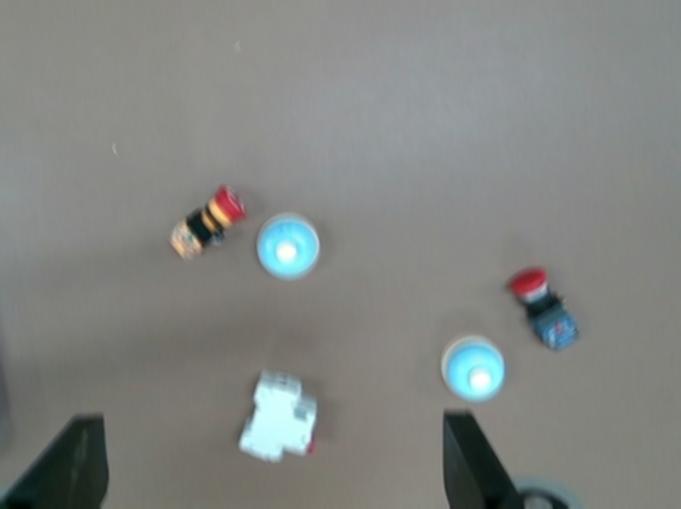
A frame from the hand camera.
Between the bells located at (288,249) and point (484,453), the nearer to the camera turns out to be point (484,453).
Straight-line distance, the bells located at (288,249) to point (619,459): 42.7 cm.
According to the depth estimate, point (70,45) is 56.7 cm from the camera.
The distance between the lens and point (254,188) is 59.5 cm.
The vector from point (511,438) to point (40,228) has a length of 55.4 cm.
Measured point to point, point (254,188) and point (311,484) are 33.1 cm apart.
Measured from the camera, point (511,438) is 64.2 cm away.
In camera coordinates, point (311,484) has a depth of 64.6 cm.
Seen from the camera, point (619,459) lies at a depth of 64.8 cm.
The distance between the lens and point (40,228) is 59.5 cm.
